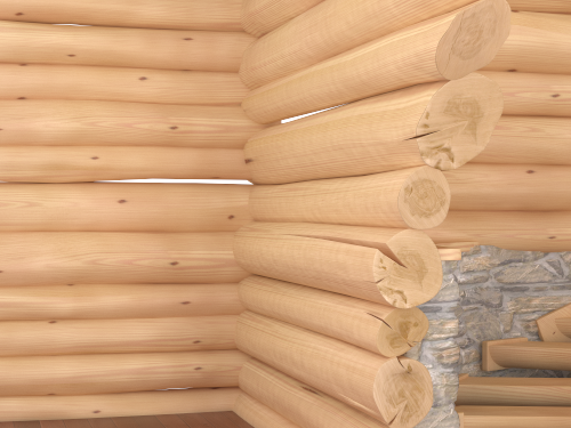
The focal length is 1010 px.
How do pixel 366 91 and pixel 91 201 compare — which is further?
pixel 91 201

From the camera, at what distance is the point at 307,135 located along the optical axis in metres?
7.14

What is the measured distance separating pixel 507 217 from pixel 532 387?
1.34 metres

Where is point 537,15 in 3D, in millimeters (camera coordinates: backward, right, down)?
(-7530, 1840, -1455)

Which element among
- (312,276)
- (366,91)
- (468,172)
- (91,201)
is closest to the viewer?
(366,91)

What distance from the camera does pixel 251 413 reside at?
8219mm

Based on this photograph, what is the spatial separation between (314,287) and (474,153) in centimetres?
183

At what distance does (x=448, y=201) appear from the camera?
5.80 m

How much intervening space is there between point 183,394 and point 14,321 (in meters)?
1.57

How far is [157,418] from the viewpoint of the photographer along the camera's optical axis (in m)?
8.39

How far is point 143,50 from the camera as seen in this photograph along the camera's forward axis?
8.39 metres

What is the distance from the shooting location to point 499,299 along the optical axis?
750 centimetres

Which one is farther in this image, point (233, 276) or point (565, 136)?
point (233, 276)

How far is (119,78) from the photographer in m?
8.43

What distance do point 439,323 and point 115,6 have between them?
4.05 m

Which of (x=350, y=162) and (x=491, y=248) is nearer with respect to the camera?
(x=350, y=162)

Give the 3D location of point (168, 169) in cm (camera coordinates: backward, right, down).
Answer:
(-862, -100, -38)

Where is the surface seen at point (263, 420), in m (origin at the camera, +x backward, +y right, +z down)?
(-7.90, -0.18, 1.61)

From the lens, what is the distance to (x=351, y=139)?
639cm

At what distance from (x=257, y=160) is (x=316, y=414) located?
7.95 feet

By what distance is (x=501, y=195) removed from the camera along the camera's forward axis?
7402mm

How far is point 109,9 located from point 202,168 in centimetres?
154

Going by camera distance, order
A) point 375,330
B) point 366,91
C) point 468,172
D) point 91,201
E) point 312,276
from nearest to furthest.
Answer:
point 375,330
point 366,91
point 312,276
point 468,172
point 91,201
